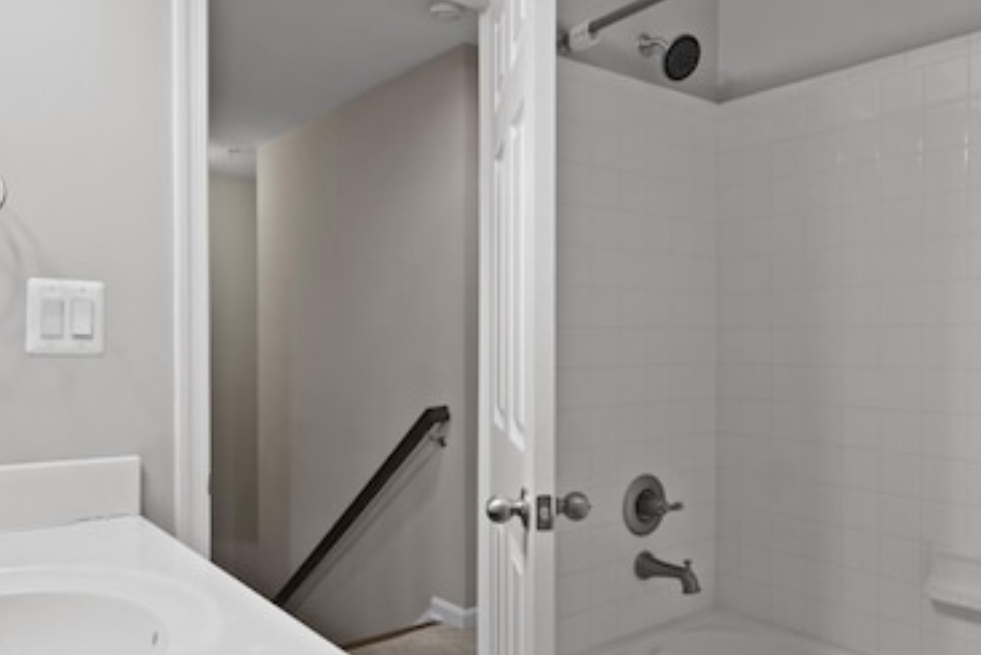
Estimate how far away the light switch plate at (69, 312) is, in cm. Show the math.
Edge pixels: (24, 317), (105, 317)
Physical size ≈ 12.7 cm
Apparent size = 105 − 24 = 81 px
Focal length ≈ 820 px
Depth = focal length × physical size ÷ apparent size = 820 × 12.7 ÷ 81 = 128.6 cm
